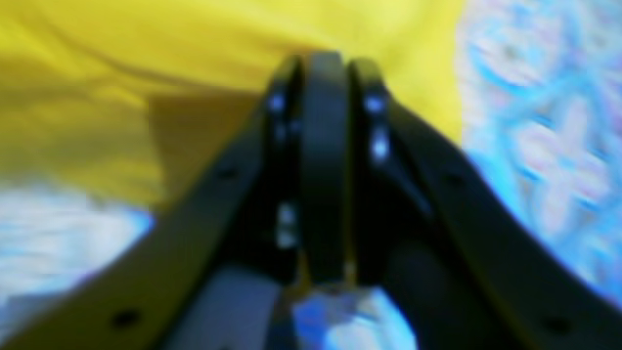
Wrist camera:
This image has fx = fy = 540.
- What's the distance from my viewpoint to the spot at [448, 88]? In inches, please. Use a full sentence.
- The spot at [448, 88] has a depth from the camera of 10.6 in.
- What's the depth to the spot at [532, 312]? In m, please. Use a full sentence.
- In this image, the depth of the spot at [532, 312] is roughly 0.059 m.
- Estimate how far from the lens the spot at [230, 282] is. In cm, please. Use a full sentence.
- From the lens, the spot at [230, 282] is about 7.6 cm away.
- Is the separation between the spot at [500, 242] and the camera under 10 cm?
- yep
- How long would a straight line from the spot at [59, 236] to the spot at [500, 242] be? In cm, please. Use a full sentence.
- The Euclidean distance from the spot at [59, 236] to the spot at [500, 242] measures 17.1 cm.
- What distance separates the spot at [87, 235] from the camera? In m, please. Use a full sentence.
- Looking through the camera, the spot at [87, 235] is about 0.201 m away.
